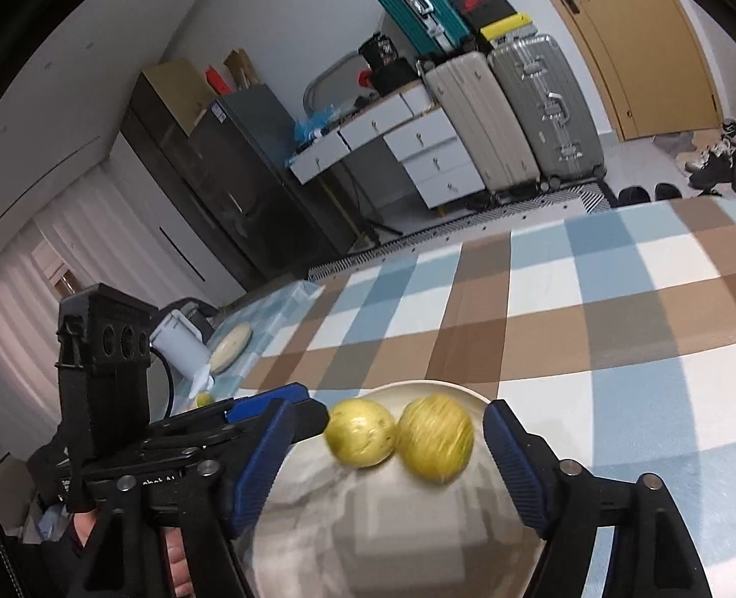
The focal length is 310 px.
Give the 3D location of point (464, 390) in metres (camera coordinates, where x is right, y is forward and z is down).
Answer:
(0.058, 0.176, 0.055)

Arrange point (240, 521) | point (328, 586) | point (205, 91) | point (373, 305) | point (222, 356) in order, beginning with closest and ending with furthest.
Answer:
point (240, 521) → point (328, 586) → point (373, 305) → point (222, 356) → point (205, 91)

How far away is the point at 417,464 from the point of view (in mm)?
146

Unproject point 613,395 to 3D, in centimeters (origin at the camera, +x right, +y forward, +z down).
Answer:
(14.5, 13.4, 5.4)

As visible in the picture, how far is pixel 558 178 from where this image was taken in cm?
122.8

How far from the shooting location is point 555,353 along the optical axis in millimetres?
185

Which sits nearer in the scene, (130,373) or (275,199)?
(130,373)

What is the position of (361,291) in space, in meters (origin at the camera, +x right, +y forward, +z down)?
(-0.010, 0.444, -0.011)

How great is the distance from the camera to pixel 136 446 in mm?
106

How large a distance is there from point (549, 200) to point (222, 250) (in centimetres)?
260.2

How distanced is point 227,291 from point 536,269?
10.643ft

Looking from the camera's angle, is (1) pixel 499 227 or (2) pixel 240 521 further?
(1) pixel 499 227

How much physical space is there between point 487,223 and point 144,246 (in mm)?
3300

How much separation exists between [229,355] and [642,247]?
0.928m

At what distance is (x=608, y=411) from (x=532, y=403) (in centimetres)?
5.1

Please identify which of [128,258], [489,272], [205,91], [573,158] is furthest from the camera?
[128,258]

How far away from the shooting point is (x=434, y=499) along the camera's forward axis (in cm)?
15.3

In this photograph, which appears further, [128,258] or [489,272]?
[128,258]

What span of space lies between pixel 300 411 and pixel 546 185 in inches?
61.99

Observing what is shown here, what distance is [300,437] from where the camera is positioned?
0.137 m

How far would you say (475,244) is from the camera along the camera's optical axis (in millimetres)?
358

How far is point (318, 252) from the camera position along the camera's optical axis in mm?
2150

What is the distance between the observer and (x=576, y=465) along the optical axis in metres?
0.063
